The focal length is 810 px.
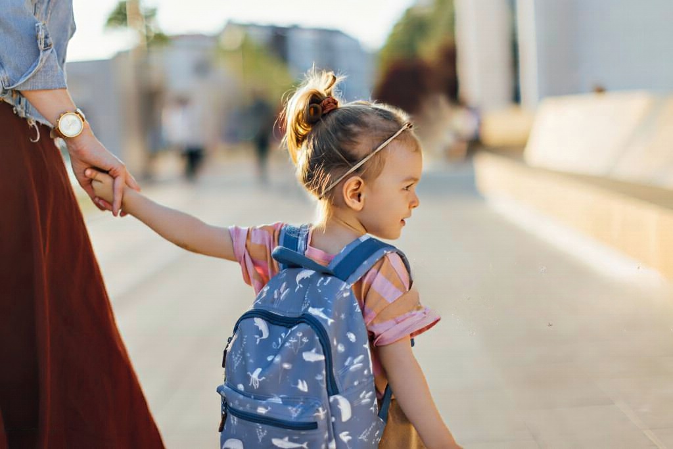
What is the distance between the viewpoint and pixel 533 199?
28.1ft

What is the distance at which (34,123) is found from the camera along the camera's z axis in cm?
198

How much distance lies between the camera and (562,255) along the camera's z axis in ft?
21.1

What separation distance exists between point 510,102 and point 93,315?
28.9m

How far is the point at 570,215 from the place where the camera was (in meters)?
7.00

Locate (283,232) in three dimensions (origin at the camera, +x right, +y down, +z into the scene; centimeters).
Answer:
(-13, 2, 196)

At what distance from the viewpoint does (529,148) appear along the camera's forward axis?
40.0ft

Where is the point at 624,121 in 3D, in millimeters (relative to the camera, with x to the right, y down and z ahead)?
(2887, -1034, 8117)

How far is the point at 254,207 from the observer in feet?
36.9

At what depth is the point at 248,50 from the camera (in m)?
65.2

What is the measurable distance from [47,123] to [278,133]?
22.0 meters

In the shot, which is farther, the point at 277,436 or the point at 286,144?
the point at 286,144

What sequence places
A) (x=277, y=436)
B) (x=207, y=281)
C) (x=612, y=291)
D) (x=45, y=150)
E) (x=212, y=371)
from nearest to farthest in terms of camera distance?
1. (x=277, y=436)
2. (x=45, y=150)
3. (x=212, y=371)
4. (x=612, y=291)
5. (x=207, y=281)

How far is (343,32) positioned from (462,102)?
43.9 m

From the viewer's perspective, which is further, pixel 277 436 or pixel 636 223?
pixel 636 223

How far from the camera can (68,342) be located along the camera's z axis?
203cm

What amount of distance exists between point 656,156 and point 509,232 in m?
1.60

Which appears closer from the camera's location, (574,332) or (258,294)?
(258,294)

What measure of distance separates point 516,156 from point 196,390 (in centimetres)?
1513

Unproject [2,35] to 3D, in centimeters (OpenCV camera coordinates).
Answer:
(-76, -43, 184)

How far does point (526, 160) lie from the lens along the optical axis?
40.0 ft

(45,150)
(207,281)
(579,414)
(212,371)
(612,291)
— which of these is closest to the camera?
(45,150)

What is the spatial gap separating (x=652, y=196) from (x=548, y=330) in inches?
76.9
